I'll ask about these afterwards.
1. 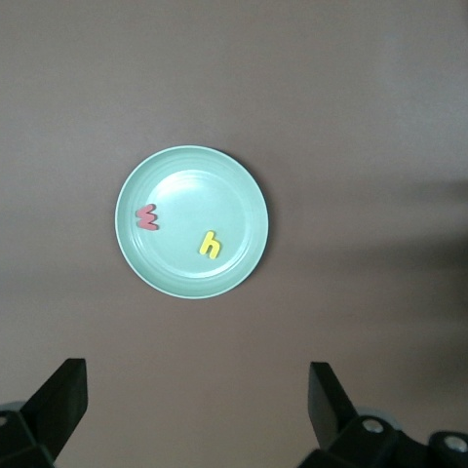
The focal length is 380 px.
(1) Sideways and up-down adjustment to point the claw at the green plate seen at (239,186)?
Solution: Right 31 mm and up 100 mm.
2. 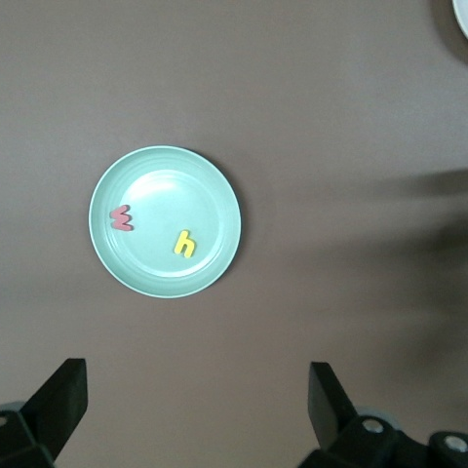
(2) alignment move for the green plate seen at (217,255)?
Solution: Right 4 mm and up 9 mm.
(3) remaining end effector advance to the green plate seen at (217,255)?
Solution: Approx. 341 mm.
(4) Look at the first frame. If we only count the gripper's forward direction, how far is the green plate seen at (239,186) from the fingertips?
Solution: Approx. 333 mm.
